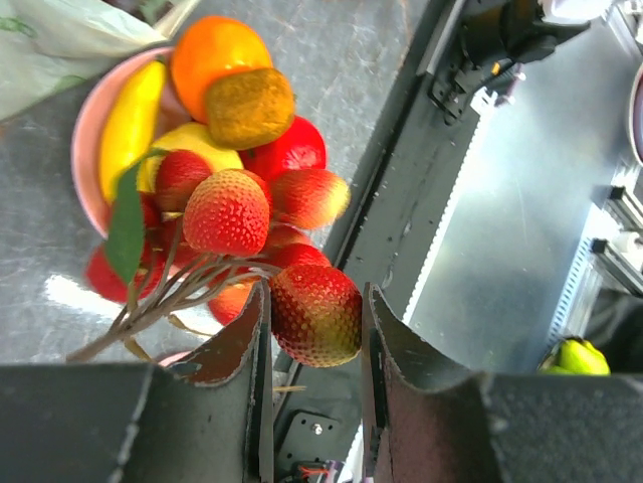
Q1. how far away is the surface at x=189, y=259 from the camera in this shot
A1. 21.2 centimetres

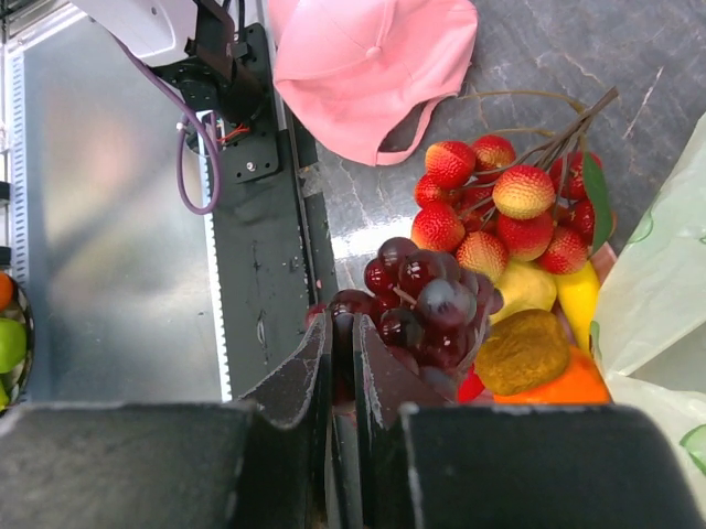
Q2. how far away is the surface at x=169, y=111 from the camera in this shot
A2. 58.2 centimetres

